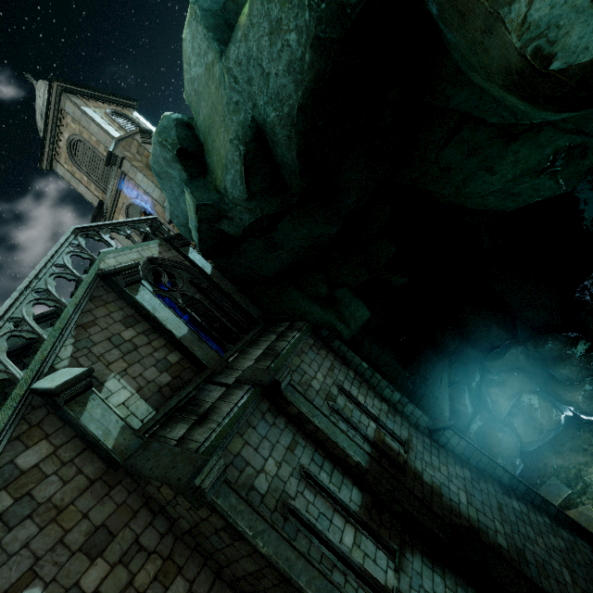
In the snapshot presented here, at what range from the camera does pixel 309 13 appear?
414cm

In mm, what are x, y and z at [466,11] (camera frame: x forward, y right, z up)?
(3568, 2046, 3429)

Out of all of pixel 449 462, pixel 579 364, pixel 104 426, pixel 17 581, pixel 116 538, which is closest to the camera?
pixel 17 581

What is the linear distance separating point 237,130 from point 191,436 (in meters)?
6.58

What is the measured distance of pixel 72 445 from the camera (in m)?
5.99

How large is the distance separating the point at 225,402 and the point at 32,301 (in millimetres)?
5468

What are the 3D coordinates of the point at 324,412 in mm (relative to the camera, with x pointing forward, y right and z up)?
(9070, 865, -3557)

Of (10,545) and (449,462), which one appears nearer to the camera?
(10,545)

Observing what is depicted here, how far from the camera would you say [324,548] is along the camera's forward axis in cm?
631

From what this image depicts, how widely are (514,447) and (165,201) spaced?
23.1 meters

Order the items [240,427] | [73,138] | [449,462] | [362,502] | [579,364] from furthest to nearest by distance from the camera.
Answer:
[73,138] > [579,364] > [449,462] > [362,502] > [240,427]

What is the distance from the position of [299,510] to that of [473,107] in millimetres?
9472

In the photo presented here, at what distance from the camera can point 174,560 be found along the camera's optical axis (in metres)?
5.66

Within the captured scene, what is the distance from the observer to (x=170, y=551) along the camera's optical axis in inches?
225

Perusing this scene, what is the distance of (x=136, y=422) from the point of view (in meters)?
6.93

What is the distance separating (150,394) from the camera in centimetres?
756

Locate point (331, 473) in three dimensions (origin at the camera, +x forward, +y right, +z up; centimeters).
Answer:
(771, 90, -459)

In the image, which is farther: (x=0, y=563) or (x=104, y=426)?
(x=104, y=426)

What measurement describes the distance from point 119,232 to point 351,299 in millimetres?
9136

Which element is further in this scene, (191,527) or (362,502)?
(362,502)

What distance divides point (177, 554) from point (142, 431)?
2421 mm

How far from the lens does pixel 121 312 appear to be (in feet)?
28.6

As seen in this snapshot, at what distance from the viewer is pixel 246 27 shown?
4.98 m
